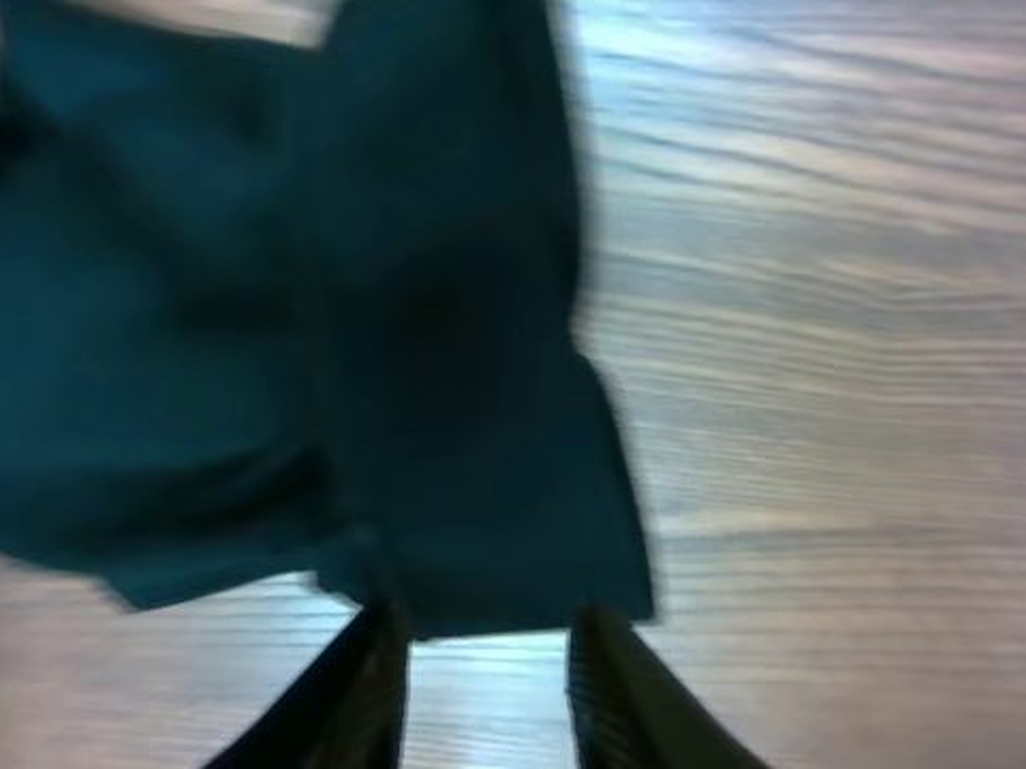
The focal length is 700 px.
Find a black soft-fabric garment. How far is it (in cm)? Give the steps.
Position in the image: (261, 385)
Edge pixels: (266, 43), (266, 575)
Size in pixels = 575 - 43 = 532 px
Actual size ≈ 19.4 cm
Depth = focal length × actual size / size in pixels = 700 × 19.4 / 532 = 25.5 cm
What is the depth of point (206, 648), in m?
0.297
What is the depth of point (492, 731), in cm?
30.4
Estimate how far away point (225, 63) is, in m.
0.222
